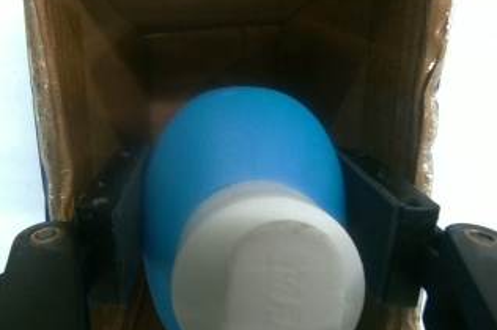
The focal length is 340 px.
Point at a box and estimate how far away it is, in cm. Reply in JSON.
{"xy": [354, 54], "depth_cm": 12.5}
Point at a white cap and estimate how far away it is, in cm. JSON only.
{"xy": [268, 278], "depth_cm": 5.8}
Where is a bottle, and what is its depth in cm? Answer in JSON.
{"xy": [254, 261], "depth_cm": 5.7}
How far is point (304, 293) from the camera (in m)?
0.058
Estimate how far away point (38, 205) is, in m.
0.275
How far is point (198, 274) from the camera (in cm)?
6.2
